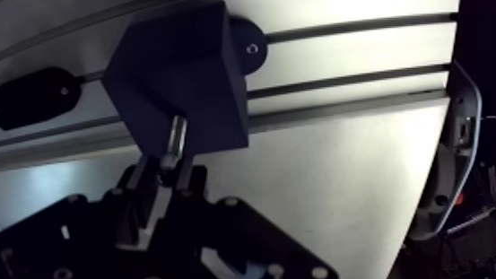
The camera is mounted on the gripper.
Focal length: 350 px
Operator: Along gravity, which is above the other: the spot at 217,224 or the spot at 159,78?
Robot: the spot at 217,224
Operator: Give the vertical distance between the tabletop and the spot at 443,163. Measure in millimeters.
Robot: 0 millimetres
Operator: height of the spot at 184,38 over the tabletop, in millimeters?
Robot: 42 millimetres
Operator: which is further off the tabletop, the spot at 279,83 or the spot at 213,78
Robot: the spot at 213,78
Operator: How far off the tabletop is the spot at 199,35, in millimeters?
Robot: 44 millimetres
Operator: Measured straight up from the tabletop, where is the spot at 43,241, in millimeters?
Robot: 180 millimetres
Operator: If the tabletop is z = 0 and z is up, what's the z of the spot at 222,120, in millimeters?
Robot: 67 millimetres
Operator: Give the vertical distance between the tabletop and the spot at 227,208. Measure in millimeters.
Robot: 158 millimetres
